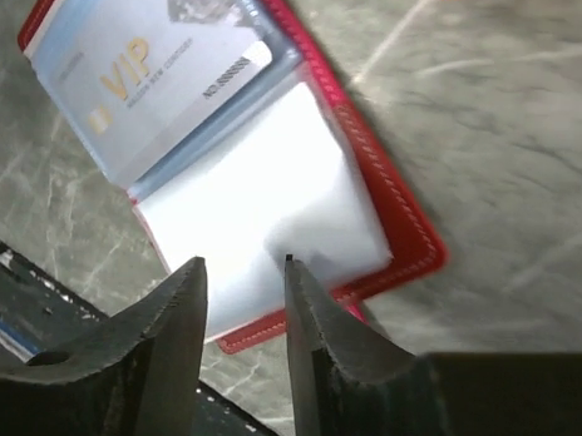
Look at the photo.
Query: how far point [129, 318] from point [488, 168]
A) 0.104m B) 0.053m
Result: A
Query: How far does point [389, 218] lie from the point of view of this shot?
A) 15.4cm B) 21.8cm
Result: A
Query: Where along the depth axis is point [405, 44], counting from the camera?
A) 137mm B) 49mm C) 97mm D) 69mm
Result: A
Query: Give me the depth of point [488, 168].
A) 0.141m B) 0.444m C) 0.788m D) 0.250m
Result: A
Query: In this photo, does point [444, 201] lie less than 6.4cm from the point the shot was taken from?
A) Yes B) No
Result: B
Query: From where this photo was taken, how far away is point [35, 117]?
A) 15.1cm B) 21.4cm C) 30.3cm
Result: B
